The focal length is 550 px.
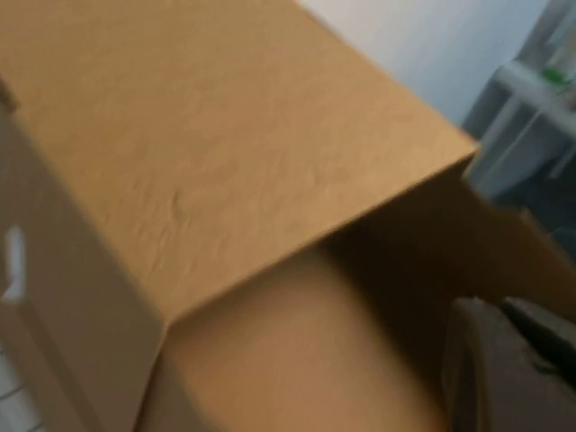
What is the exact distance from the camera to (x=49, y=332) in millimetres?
364

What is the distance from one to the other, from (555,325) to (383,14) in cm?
81.1

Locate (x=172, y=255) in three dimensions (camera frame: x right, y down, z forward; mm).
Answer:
(-55, 16, 257)

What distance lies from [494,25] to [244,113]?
0.899m

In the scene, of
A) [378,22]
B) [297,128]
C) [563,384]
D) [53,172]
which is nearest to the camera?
[563,384]

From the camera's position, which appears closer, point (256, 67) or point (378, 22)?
point (256, 67)

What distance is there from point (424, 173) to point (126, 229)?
193 mm

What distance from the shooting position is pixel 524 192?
2.171 m

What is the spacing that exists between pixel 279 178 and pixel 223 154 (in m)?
0.035

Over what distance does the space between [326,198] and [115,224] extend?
116 mm

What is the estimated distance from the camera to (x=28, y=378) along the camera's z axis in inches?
17.95

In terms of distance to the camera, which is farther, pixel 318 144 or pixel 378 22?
pixel 378 22

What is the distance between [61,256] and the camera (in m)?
0.301

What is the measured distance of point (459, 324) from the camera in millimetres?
107

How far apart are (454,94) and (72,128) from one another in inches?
40.40

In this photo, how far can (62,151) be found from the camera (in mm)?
286

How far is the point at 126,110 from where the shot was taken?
31.9 cm

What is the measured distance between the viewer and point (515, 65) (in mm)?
1228

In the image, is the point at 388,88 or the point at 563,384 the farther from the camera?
the point at 388,88

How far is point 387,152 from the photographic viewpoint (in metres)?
0.360

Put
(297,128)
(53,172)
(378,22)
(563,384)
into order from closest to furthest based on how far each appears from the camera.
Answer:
(563,384)
(53,172)
(297,128)
(378,22)

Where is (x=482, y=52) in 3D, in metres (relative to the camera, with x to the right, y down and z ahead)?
(0.392, -0.344, 1.124)

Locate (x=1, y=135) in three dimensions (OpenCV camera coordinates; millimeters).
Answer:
(-161, -48, 309)
